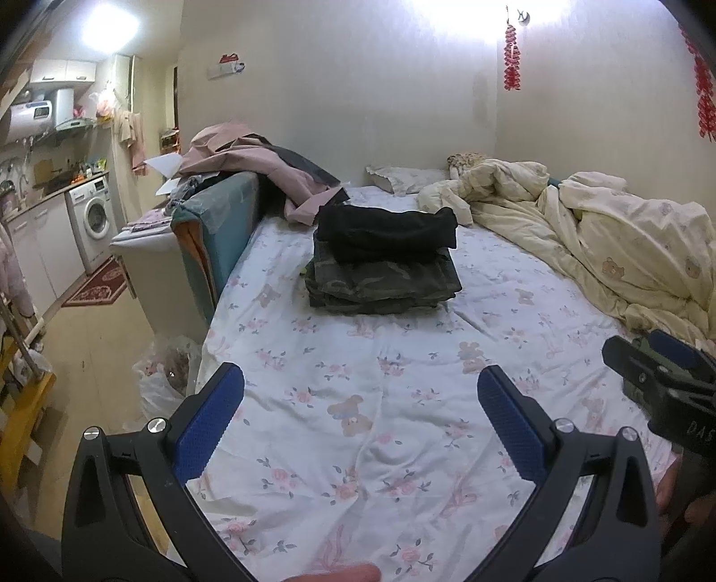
distance from camera to the point at (411,252), in inches? No need to be exact. 21 in.
The teal panel seen at (223,233) — depth, in inches? No need to be exact. 21 in.
Seen from the camera, which is farther off, the plastic bag seen at (165,380) or the point at (425,226)? The plastic bag seen at (165,380).
